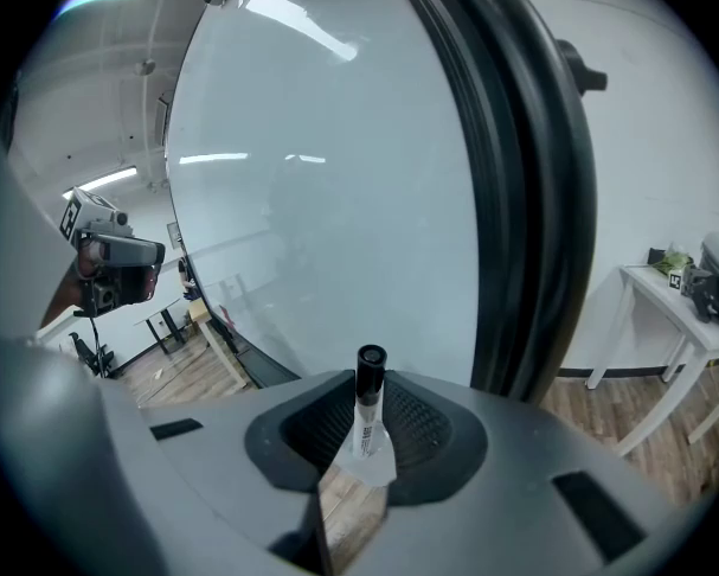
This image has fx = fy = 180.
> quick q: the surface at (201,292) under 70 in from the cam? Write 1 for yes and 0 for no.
1
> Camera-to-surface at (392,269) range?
approximately 3.8 in
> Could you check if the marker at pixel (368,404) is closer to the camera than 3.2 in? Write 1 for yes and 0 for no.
0
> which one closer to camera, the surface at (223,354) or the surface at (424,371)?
the surface at (424,371)
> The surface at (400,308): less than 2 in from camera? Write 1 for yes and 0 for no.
0
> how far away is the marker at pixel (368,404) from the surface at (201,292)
approximately 44.3 in
